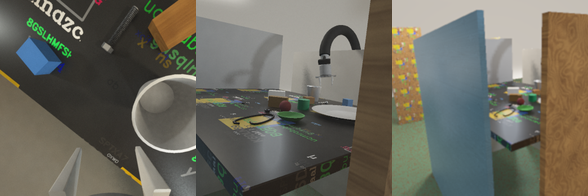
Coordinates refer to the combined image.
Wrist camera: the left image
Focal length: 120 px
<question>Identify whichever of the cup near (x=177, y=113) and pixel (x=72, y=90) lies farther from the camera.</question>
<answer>Pixel (x=72, y=90).</answer>
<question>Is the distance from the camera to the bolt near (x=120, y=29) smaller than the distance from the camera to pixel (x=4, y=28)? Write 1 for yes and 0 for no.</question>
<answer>1</answer>
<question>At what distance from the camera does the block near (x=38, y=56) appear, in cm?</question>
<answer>Around 17.3cm.</answer>
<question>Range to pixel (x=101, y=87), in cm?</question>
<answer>Around 19.9cm.</answer>
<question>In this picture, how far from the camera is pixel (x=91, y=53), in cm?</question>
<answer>Around 19.0cm.</answer>
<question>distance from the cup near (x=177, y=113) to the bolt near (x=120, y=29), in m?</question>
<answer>Around 0.137m.</answer>
